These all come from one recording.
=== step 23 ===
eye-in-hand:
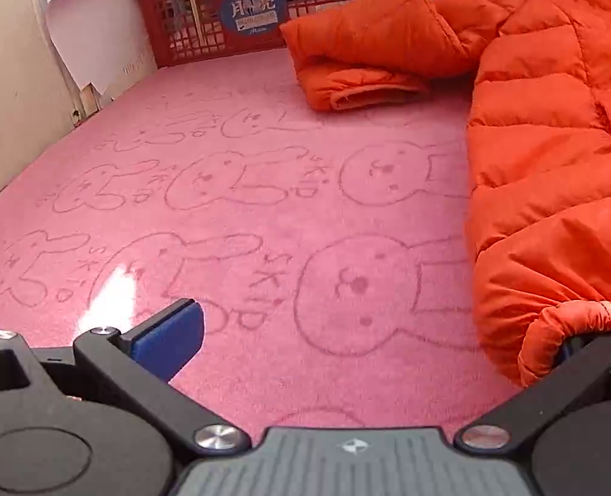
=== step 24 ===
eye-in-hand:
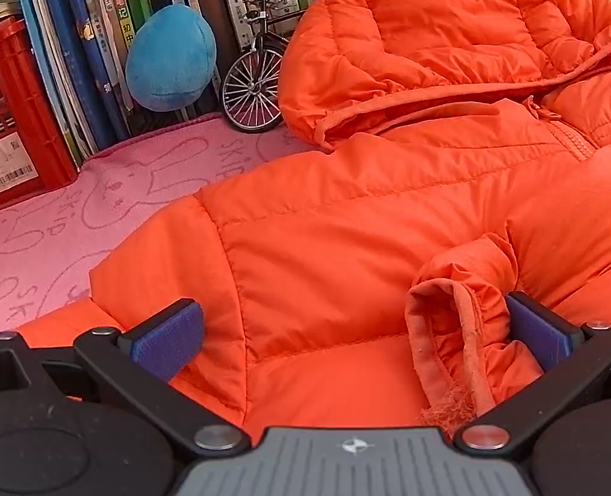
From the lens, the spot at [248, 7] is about 32.6 cm away.
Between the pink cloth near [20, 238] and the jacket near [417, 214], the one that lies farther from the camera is the pink cloth.
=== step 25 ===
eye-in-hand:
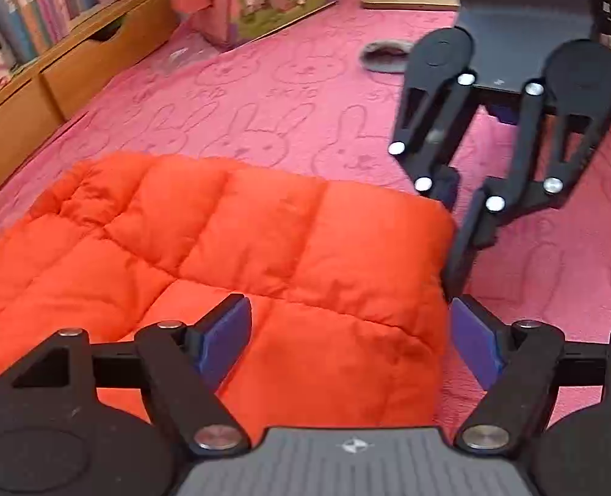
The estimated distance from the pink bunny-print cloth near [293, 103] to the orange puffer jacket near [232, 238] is 22.6 cm.
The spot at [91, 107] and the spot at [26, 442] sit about 51.4 cm from each other.
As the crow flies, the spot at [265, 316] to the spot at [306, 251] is 3.5 cm.
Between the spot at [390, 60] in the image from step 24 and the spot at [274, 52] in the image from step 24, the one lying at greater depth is the spot at [274, 52] in the image from step 24.
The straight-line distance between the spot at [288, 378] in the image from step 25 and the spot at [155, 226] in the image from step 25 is 10.3 cm.
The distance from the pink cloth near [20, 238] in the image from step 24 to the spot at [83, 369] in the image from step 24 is 25.6 cm.
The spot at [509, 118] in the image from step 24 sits 19.0 cm from the camera.
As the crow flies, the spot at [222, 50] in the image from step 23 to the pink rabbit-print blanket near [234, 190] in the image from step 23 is 42.3 cm.
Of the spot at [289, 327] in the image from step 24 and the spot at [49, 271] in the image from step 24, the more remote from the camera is the spot at [49, 271] in the image from step 24.
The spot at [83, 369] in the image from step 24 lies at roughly 8.8 cm from the camera.
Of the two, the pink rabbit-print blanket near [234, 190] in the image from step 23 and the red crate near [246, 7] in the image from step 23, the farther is the red crate.
